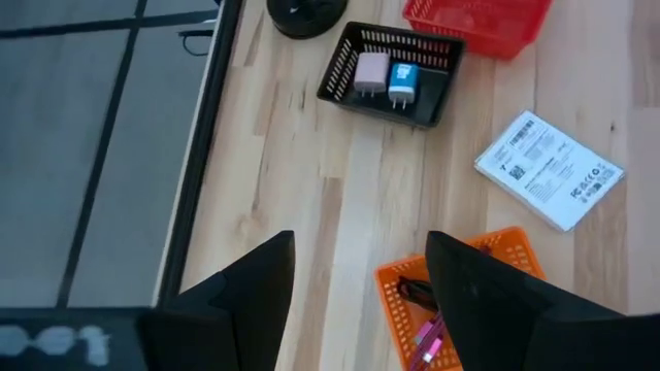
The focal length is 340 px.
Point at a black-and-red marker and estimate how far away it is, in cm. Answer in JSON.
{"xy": [415, 292], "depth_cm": 36.8}
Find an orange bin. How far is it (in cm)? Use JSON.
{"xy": [505, 247], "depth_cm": 35.4}
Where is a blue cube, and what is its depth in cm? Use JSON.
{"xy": [401, 83], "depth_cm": 41.6}
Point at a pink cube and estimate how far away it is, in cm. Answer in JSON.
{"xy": [368, 71], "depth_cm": 43.8}
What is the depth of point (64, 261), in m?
1.782
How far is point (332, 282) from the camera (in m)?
0.423
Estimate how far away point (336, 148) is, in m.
0.462
